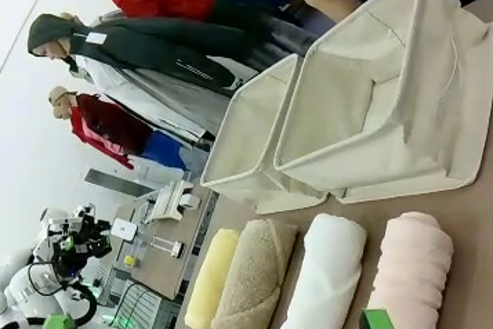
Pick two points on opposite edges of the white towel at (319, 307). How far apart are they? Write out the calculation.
Physical size ≈ 6.9 cm
Endpoints: (293, 298), (345, 316)
Apparent size = √((345 − 293)² + (316 − 298)²) = 55 px
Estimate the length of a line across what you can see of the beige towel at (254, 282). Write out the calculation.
Physical size ≈ 8.4 cm
Endpoints: (229, 274), (279, 291)
Apparent size = √((279 − 229)² + (291 − 274)²) = 53 px
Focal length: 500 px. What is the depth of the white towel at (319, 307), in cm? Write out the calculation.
Distance = focal length × physical size ÷ apparent size = 500 × 6.9 ÷ 55 = 62.7 cm
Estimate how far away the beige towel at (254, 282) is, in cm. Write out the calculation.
Distance = focal length × physical size ÷ apparent size = 500 × 8.4 ÷ 53 = 79.2 cm
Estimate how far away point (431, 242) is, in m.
0.459
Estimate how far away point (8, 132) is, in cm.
482.4
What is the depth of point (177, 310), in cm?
217.1
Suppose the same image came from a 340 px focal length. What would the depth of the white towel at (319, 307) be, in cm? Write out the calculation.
Distance = focal length × physical size ÷ apparent size = 340 × 6.9 ÷ 55 = 42.7 cm
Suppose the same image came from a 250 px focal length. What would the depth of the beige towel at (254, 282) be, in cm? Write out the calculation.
Distance = focal length × physical size ÷ apparent size = 250 × 8.4 ÷ 53 = 39.6 cm
